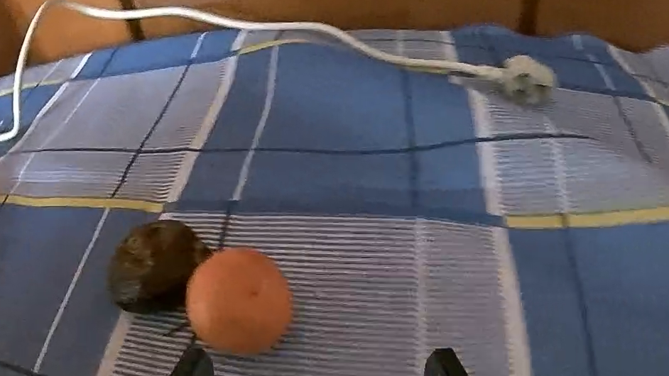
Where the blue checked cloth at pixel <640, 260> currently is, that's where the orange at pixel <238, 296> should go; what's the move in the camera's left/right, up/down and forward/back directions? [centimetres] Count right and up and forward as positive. 18.7, 1.0, 2.0
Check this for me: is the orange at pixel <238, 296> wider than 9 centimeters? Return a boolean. False
